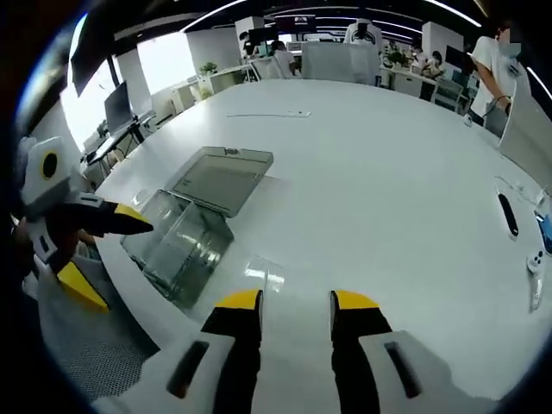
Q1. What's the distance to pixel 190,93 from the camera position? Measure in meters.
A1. 3.252 meters from the camera.

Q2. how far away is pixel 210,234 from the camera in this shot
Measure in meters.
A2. Its depth is about 0.233 meters.

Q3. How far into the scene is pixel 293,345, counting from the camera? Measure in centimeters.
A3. 14.1 centimeters.

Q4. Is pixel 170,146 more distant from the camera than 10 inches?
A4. yes

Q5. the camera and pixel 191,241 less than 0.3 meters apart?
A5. yes

